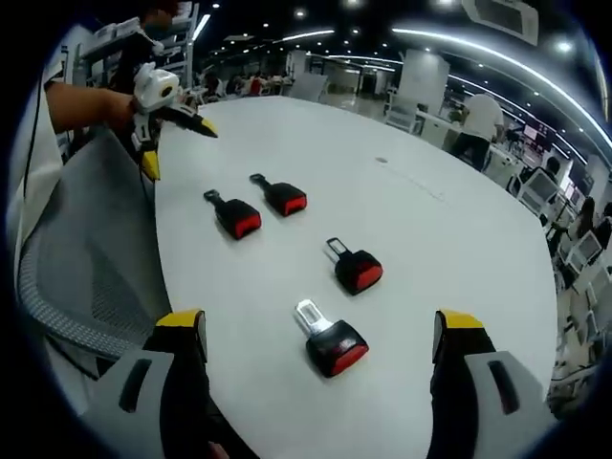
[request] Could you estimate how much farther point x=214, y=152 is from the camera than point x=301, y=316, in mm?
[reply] Close to 328 mm.
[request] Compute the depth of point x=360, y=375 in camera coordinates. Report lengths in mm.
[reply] 171 mm from the camera.
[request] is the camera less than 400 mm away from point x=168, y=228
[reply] yep
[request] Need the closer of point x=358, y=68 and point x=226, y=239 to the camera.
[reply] Point x=226, y=239 is closer.
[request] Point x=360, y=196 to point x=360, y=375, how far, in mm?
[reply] Around 352 mm, point to point.
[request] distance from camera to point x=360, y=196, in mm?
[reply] Depth: 434 mm.
